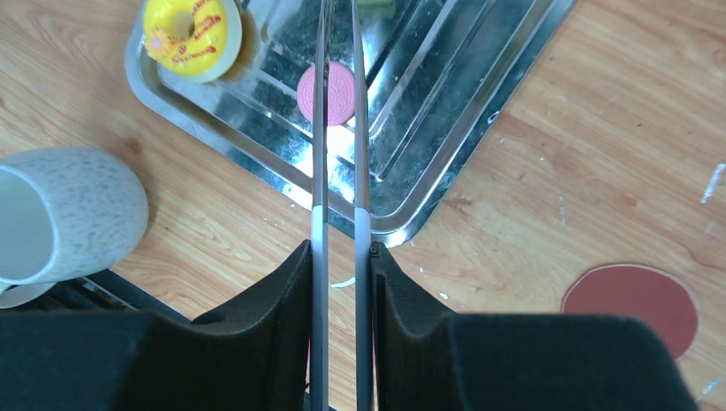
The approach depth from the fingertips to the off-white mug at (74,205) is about 7 cm.
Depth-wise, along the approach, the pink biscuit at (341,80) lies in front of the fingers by 15 cm.
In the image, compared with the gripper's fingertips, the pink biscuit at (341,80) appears higher.
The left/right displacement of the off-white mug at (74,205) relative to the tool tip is 18 cm left.
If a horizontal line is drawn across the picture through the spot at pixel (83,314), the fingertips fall above it.
